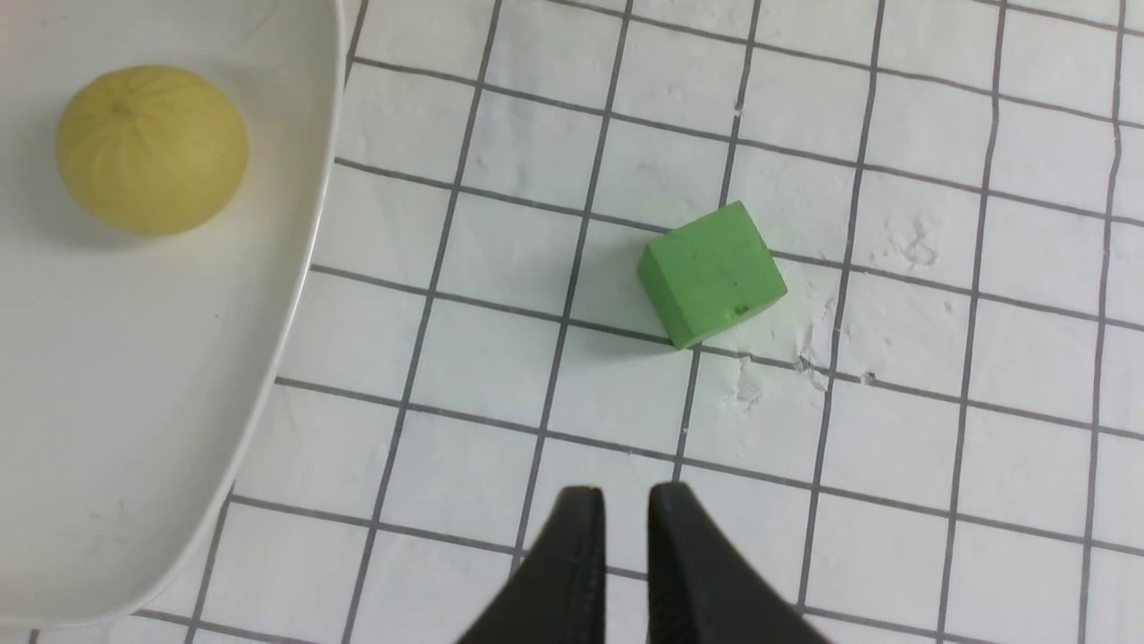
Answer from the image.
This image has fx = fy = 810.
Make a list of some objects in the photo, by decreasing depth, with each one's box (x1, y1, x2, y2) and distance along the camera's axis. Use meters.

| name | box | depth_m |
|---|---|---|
| white plate | [0, 0, 344, 627] | 0.269 |
| green cube | [637, 202, 787, 349] | 0.255 |
| yellow potato | [56, 65, 248, 235] | 0.246 |

